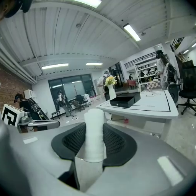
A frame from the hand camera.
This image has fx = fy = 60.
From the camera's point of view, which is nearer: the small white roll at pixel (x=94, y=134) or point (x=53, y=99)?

The small white roll at pixel (x=94, y=134)

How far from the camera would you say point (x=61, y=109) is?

3.53 m

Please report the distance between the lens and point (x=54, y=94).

3.45 m

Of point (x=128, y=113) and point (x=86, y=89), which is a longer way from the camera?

Point (x=86, y=89)

